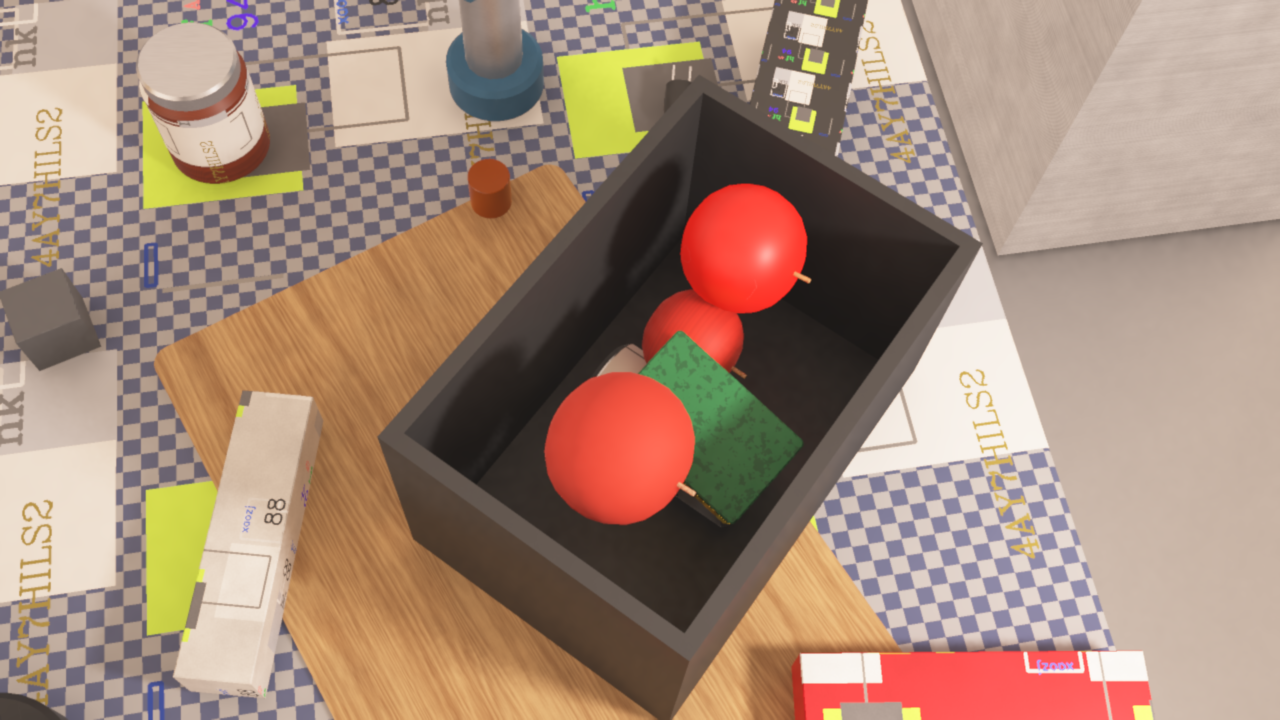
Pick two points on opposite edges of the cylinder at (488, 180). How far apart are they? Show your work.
Real size ≈ 4.2 cm
Opposite edges: (486, 159), (492, 217)
Size in pixels = √((492 - 486)² + (217 - 159)²) = 58 px
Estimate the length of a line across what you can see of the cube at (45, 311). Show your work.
Real size ≈ 5.7 cm
Opposite edges: (33, 279), (64, 360)
Size in pixels = √((64 - 33)² + (360 - 279)²) = 87 px
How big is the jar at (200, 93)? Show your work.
Real size ≈ 11.4 cm
Opposite edges: (169, 27), (240, 178)
Size in pixels = √((240 - 169)² + (178 - 27)²) = 167 px
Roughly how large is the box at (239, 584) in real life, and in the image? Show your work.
Real size ≈ 18.7 cm
Opposite edges: (217, 693), (280, 394)
Size in pixels = √((280 - 217)² + (693 - 394)²) = 306 px
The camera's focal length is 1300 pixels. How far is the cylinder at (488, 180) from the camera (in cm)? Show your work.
Depth = focal length · real size / size in pixels = 1300 · 4.2 / 58 = 94.1 cm
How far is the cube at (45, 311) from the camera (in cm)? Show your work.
Depth = focal length · real size / size in pixels = 1300 · 5.7 / 87 = 85.2 cm
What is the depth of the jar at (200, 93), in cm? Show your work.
Depth = focal length · real size / size in pixels = 1300 · 11.4 / 167 = 88.7 cm
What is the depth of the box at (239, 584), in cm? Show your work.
Depth = focal length · real size / size in pixels = 1300 · 18.7 / 306 = 79.4 cm
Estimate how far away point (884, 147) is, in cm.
99.4
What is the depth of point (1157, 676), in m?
1.628
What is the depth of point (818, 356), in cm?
90.6
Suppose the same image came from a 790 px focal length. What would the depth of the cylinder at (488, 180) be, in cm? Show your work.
Depth = focal length · real size / size in pixels = 790 · 4.2 / 58 = 57.2 cm
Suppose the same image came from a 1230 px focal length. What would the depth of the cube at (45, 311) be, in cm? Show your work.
Depth = focal length · real size / size in pixels = 1230 · 5.7 / 87 = 80.6 cm
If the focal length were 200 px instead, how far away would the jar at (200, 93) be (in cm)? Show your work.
Depth = focal length · real size / size in pixels = 200 · 11.4 / 167 = 13.7 cm
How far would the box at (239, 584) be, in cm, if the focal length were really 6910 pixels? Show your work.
Depth = focal length · real size / size in pixels = 6910 · 18.7 / 306 = 422.3 cm
